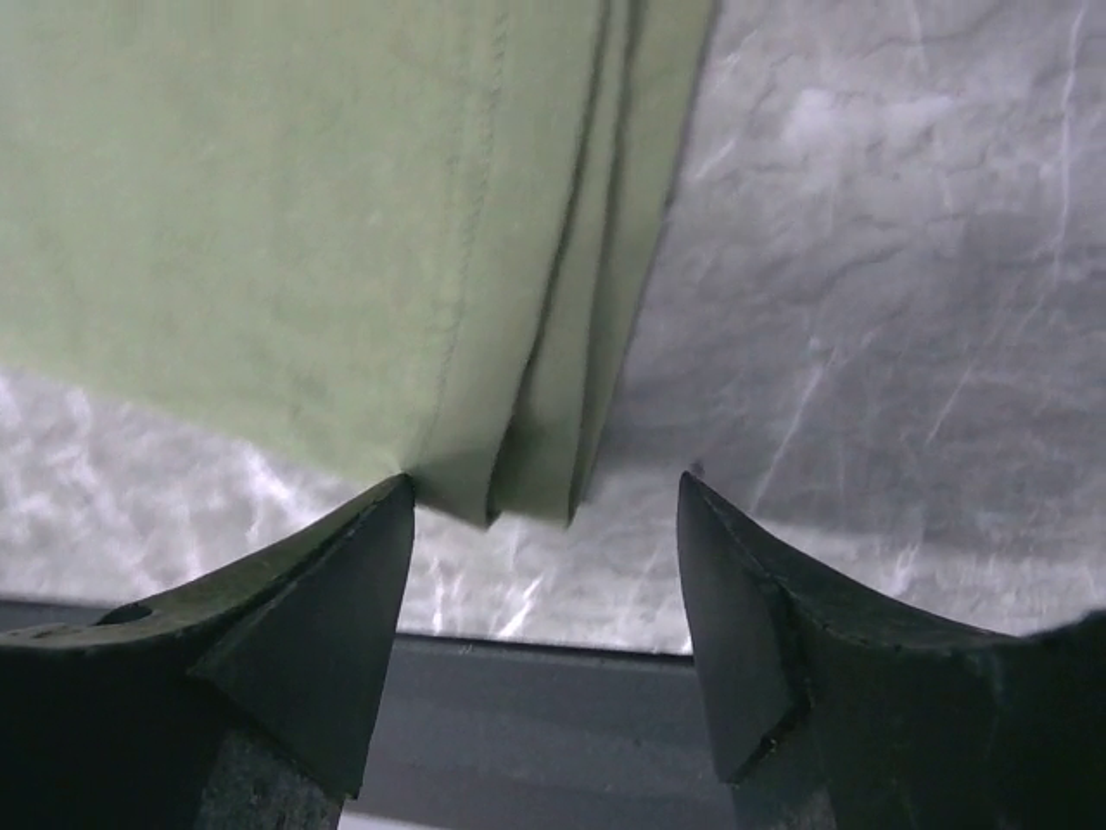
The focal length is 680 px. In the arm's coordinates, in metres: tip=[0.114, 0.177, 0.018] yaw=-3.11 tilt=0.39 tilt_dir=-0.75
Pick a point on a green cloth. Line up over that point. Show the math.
Green cloth: at (343, 234)
Where the gripper would land: (546, 486)
Gap right in the picture ≈ -0.041 m
Gap up in the picture ≈ 0.053 m
Picture right, in the arm's axes = (cos(yaw), sin(yaw)) = (cos(-3.11), sin(-3.11)) = (-1.000, -0.032)
Picture up, in the arm's axes = (-sin(yaw), cos(yaw)) = (0.032, -1.000)
Move = gap right × picture right + gap up × picture up = -0.041 × (-1.000, -0.032) + 0.053 × (0.032, -1.000) = (0.043, -0.052) m
New position = tip + move = (0.114, 0.177) + (0.043, -0.052) = (0.157, 0.125) m
Distance to move = √(0.043² + (-0.052)²) = 0.067 m
Lined up before moving (within 0.02 m)? 0.067 ≥ 0.02, so no
